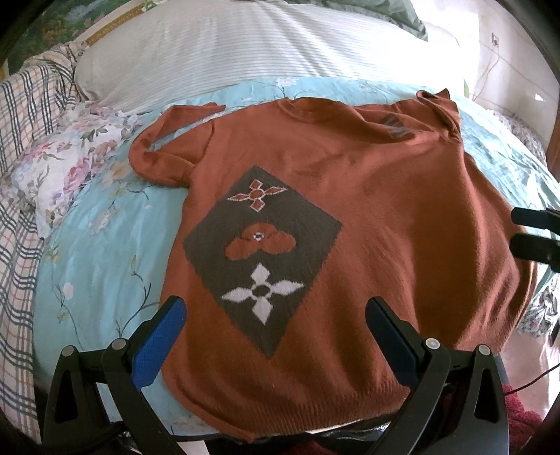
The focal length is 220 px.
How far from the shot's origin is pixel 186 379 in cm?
14.2

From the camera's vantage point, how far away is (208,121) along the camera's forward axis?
402 millimetres

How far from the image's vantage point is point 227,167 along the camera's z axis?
31.0 cm

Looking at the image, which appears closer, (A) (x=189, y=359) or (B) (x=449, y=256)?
(A) (x=189, y=359)

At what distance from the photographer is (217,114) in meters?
0.433

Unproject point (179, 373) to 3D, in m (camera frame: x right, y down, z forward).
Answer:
(-0.084, 0.120, 0.144)

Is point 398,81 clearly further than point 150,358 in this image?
Yes

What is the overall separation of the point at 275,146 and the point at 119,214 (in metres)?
0.282

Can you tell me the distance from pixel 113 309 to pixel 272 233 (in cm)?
20.5

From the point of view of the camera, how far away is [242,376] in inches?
5.55

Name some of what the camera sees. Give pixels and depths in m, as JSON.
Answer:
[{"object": "bed", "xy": [91, 245], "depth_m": 0.249}, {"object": "sweater", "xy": [368, 210], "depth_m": 0.235}]

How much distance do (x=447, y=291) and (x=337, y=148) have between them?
0.859 feet

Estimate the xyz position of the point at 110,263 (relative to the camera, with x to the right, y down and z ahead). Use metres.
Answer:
(-0.223, 0.038, 0.226)

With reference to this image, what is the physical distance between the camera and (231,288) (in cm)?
18.8

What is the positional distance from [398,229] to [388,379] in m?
0.157

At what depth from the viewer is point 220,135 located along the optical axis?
0.367m

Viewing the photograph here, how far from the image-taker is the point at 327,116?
1.211 ft

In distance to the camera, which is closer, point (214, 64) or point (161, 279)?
point (161, 279)
